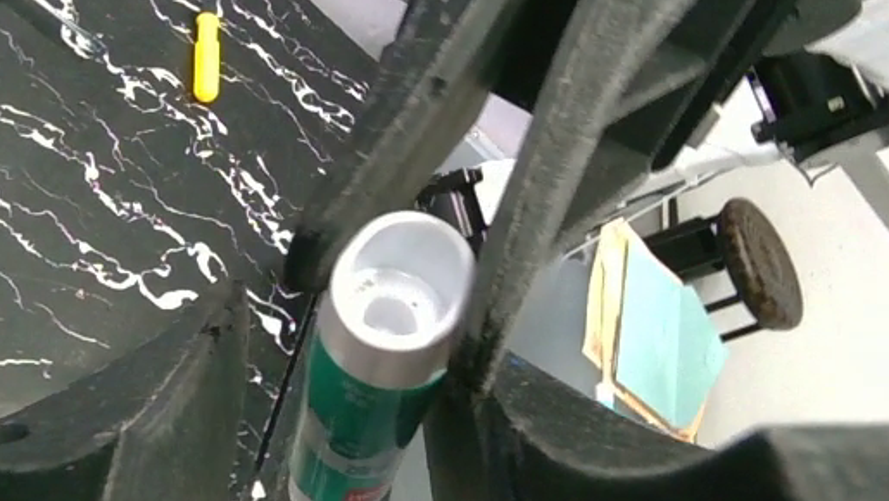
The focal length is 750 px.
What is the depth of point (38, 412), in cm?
8.1
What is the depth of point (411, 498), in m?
0.600
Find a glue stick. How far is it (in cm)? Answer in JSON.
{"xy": [396, 298], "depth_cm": 9.3}
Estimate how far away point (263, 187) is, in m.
0.623
